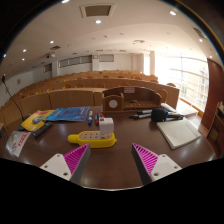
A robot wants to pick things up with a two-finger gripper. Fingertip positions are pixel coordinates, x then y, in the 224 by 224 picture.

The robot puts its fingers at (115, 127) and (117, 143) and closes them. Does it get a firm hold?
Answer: No

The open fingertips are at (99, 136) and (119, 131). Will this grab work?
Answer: No

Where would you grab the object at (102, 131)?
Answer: [[97, 127], [116, 127]]

